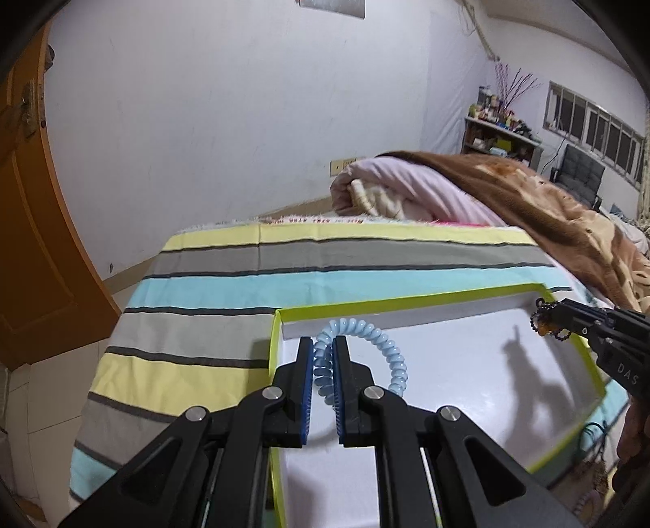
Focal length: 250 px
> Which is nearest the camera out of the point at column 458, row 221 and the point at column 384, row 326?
The point at column 384, row 326
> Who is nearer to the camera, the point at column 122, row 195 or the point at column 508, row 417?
The point at column 508, row 417
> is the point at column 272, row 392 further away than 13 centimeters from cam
No
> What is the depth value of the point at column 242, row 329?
About 19.7 centimeters
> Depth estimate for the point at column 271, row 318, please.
About 20.7 centimeters
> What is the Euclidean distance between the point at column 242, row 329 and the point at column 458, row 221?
About 45.7 centimeters
